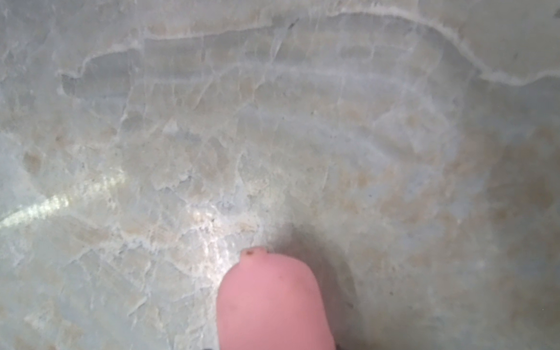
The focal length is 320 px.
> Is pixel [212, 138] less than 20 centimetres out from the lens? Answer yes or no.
Yes
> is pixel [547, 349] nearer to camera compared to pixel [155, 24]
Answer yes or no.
Yes
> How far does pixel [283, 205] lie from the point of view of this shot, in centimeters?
10.4 centimetres
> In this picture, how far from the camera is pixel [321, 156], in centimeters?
10.2 centimetres
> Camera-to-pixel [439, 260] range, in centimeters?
9.4 centimetres
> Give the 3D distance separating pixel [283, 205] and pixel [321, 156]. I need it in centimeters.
1.9 centimetres
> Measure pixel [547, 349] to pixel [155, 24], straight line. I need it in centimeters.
15.3 centimetres
